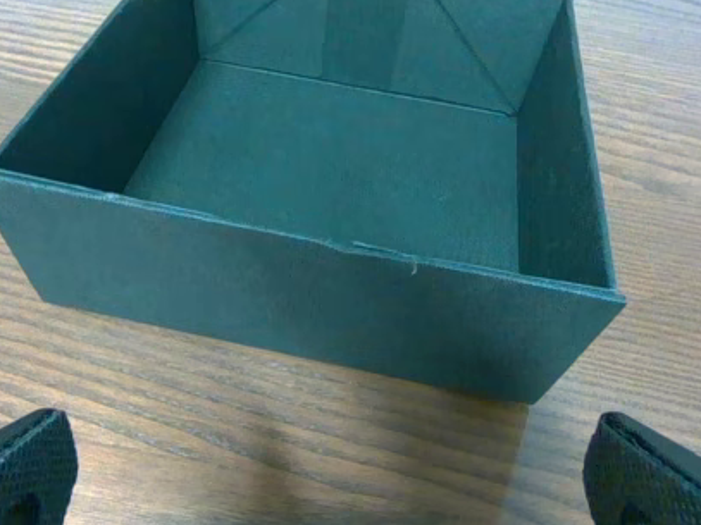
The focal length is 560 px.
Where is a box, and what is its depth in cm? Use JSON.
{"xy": [290, 179], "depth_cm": 28.4}
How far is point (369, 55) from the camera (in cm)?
31.5
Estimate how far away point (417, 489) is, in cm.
19.8
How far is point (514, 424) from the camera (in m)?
0.214
